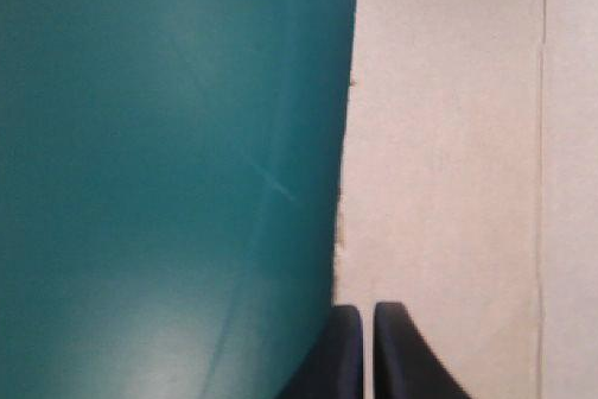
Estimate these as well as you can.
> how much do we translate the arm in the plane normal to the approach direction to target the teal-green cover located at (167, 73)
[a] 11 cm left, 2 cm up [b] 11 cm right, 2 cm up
[a] 11 cm left, 2 cm up
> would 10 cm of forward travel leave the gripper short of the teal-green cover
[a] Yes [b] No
[a] Yes
